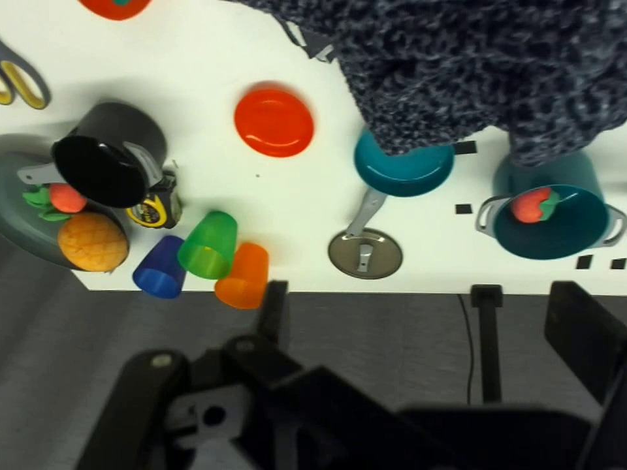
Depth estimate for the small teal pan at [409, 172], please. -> 58.1 centimetres.
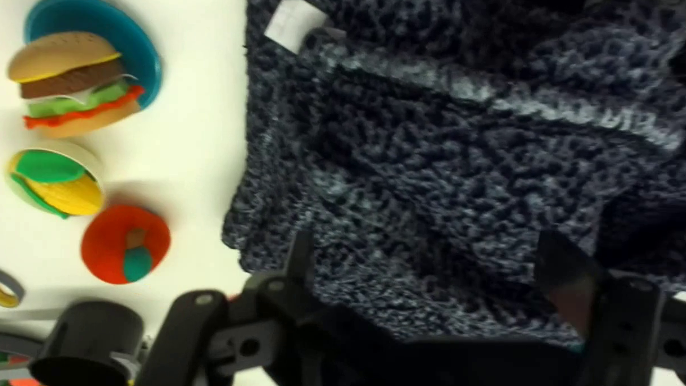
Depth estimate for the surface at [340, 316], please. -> 9.5 centimetres.
